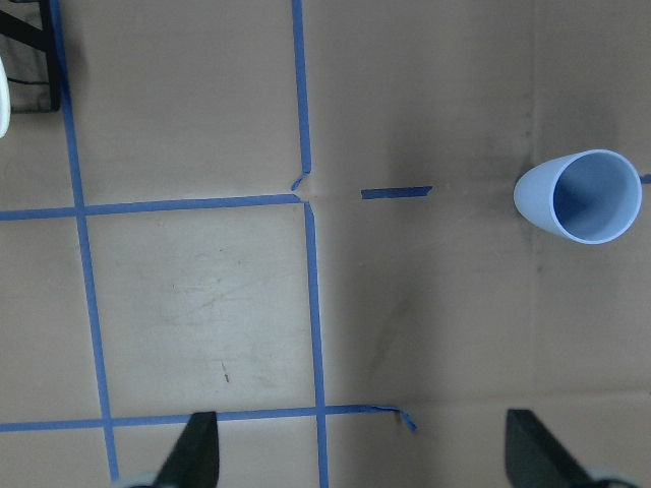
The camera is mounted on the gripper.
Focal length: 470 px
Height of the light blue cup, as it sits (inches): 4.2
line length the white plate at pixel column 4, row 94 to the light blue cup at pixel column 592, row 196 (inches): 20.7
